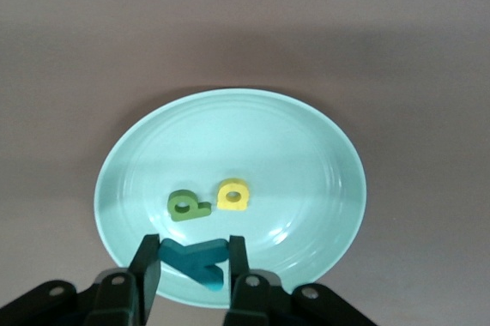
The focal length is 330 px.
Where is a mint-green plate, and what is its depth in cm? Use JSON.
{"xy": [260, 137], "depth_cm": 24.2}
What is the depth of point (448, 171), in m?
0.268
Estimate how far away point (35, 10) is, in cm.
20.2
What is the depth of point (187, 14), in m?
0.208
